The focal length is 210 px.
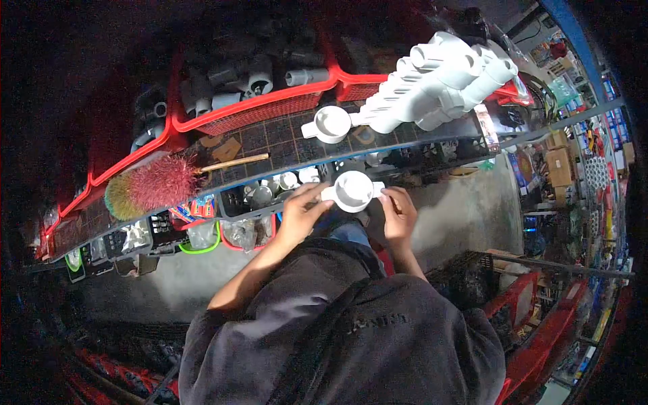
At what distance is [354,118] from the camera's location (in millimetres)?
359

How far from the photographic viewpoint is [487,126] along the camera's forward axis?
404mm

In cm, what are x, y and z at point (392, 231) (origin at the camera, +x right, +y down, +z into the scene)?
(11.6, 3.8, 34.3)

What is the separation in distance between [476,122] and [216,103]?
595 mm

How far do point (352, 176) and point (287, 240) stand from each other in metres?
0.155

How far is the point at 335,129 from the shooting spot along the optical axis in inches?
14.35

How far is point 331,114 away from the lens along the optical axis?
36.5cm

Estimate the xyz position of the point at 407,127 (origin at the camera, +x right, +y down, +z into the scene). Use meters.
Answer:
(0.176, -0.174, 0.394)

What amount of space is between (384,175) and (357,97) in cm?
48.1

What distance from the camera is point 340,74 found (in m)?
0.261

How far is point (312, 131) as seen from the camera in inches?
13.93

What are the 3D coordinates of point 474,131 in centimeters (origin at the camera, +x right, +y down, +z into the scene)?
(38.9, -20.2, 41.0)

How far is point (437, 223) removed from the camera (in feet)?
4.386

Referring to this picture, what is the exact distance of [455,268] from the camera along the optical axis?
110.8cm

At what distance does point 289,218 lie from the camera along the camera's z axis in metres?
0.328
